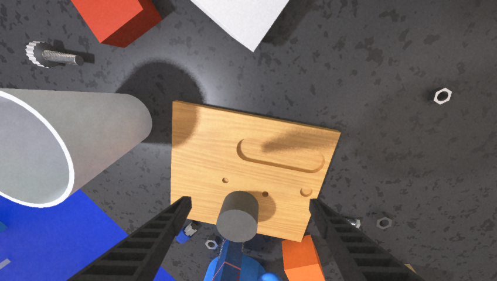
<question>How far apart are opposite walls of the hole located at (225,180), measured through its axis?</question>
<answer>about 0.8 centimeters</answer>
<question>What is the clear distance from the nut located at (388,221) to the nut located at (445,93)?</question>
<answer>about 13.0 centimeters</answer>
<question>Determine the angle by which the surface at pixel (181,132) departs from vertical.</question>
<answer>about 90 deg</answer>
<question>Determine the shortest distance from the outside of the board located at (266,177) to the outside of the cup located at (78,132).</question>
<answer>about 2.7 centimeters</answer>
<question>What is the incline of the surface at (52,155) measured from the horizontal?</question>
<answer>about 83 deg</answer>
